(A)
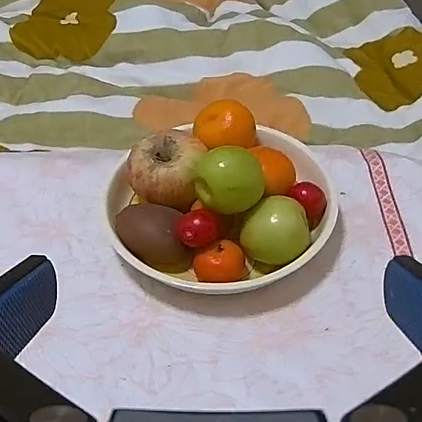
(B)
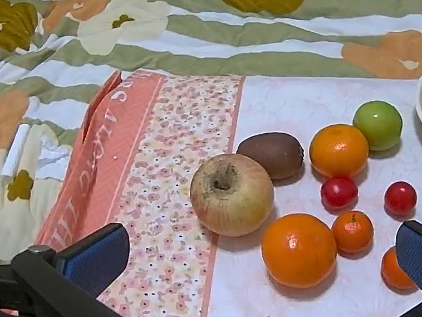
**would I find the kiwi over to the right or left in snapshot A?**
Left.

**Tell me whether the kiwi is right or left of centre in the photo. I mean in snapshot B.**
Right.

